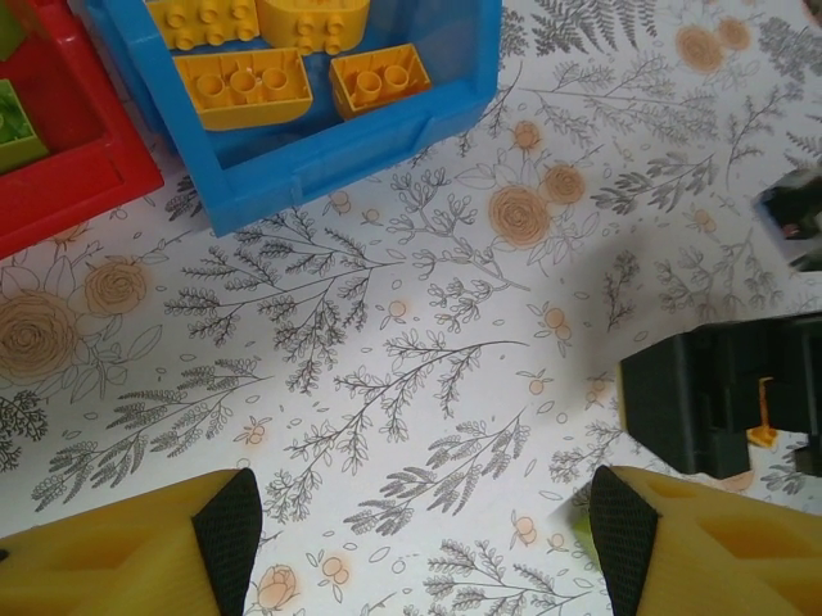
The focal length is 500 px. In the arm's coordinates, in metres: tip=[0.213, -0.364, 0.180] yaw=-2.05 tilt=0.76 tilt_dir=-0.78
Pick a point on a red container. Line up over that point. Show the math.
Red container: pixel (98, 167)
Going straight down, the gripper lands at: (335, 463)
Error right in the picture: about -0.109 m
Error up in the picture: about 0.125 m
Picture right, in the arm's axes = (cos(yaw), sin(yaw)) = (cos(-2.05), sin(-2.05)) = (-0.461, -0.887)
Picture up, in the arm's axes = (-sin(yaw), cos(yaw)) = (0.887, -0.461)
Move = error right * picture right + error up * picture up = -0.109 * (-0.461, -0.887) + 0.125 * (0.887, -0.461) = (0.161, 0.039) m
Goal = tip + move = (0.213, -0.364) + (0.161, 0.039) = (0.374, -0.325) m
Length of the move = sqrt(0.161^2 + 0.039^2) = 0.166 m
Already lined up (within 0.02 m)? 0.166 >= 0.02, so no
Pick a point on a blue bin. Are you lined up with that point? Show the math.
Blue bin: pixel (252, 173)
Going straight down, the gripper lands at: (335, 463)
Error right in the picture: about -0.044 m
Error up in the picture: about 0.119 m
Picture right, in the arm's axes = (cos(yaw), sin(yaw)) = (cos(-2.05), sin(-2.05)) = (-0.461, -0.887)
Picture up, in the arm's axes = (-sin(yaw), cos(yaw)) = (0.887, -0.461)
Move = error right * picture right + error up * picture up = -0.044 * (-0.461, -0.887) + 0.119 * (0.887, -0.461) = (0.126, -0.016) m
Goal = tip + move = (0.213, -0.364) + (0.126, -0.016) = (0.339, -0.380) m
Length of the move = sqrt(0.126^2 + (-0.016)^2) = 0.127 m
Lined up (within 0.02 m)? 0.127 >= 0.02, so no
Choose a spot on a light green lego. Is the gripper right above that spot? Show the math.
Light green lego: pixel (21, 146)
Going straight down, the gripper lands at: (335, 463)
Error right in the picture: about -0.147 m
Error up in the picture: about 0.140 m
Picture right, in the arm's axes = (cos(yaw), sin(yaw)) = (cos(-2.05), sin(-2.05)) = (-0.461, -0.887)
Picture up, in the arm's axes = (-sin(yaw), cos(yaw)) = (0.887, -0.461)
Move = error right * picture right + error up * picture up = -0.147 * (-0.461, -0.887) + 0.140 * (0.887, -0.461) = (0.192, 0.066) m
Goal = tip + move = (0.213, -0.364) + (0.192, 0.066) = (0.405, -0.298) m
Length of the move = sqrt(0.192^2 + 0.066^2) = 0.203 m
Lined up (within 0.02 m)? 0.203 >= 0.02, so no
